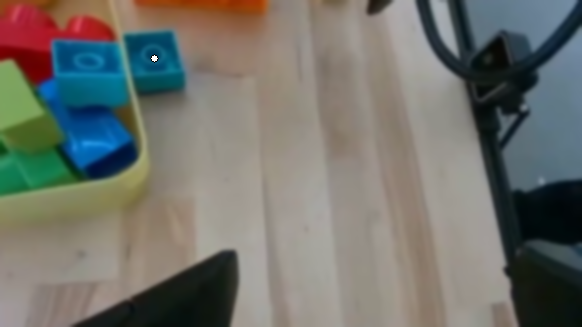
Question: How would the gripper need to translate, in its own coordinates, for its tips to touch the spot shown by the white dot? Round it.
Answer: In the end effector's own frame, reaching the spot shown by the white dot takes a move of 13 cm left, 5 cm up and 17 cm forward.

